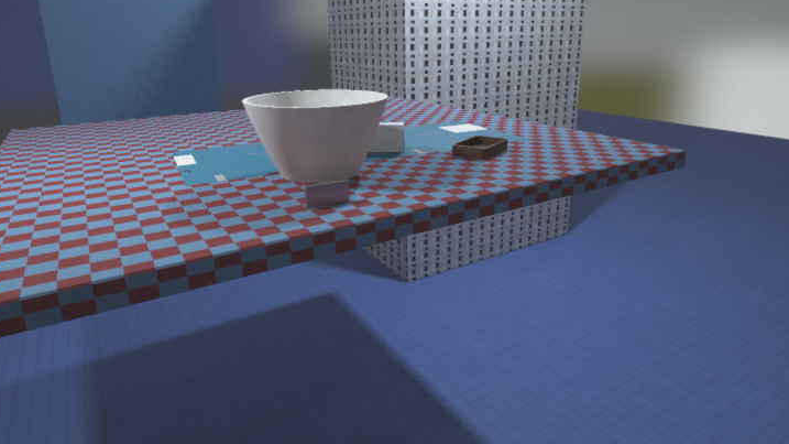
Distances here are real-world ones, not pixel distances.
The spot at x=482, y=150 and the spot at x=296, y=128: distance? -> 304 mm
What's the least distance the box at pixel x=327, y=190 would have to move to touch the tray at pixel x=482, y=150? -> 265 mm
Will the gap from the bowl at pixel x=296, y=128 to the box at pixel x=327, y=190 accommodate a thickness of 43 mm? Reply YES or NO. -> YES
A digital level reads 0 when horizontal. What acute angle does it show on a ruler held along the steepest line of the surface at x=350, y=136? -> 68 degrees
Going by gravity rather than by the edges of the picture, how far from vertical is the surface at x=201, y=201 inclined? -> 90 degrees
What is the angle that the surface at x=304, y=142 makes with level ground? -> 68 degrees
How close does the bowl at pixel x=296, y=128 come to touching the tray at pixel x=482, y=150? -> 143 mm
